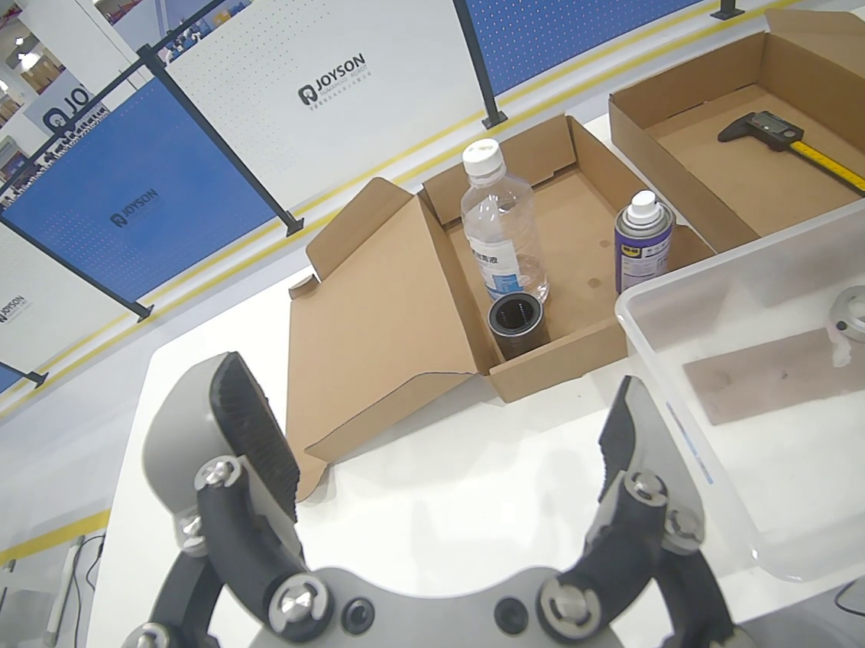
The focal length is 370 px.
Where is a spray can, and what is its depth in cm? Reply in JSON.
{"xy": [643, 228], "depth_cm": 28.8}
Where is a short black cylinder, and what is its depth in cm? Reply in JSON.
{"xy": [518, 326], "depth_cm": 35.0}
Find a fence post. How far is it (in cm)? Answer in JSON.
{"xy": [147, 55], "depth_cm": 168.1}
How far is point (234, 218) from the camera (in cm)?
247.1
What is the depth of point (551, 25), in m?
1.889
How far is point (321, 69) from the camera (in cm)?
188.4
